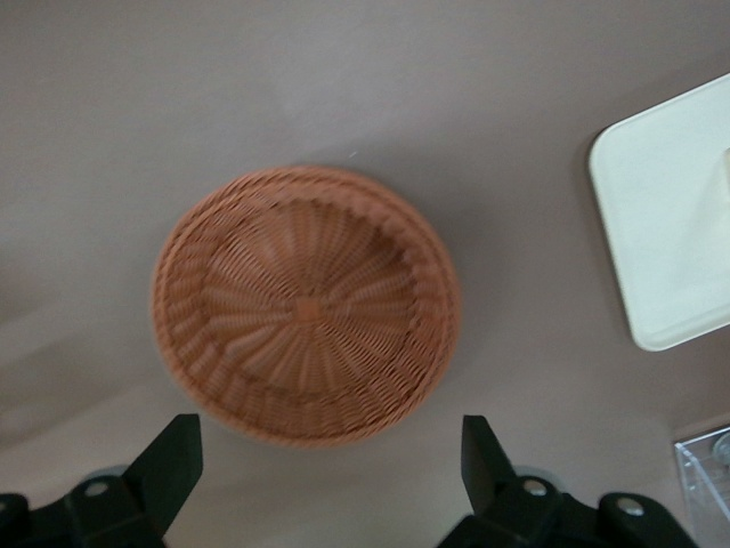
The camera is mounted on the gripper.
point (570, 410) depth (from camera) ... 53.8 centimetres
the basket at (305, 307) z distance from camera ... 46.3 centimetres
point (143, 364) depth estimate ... 49.0 centimetres
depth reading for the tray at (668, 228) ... 46.4 centimetres
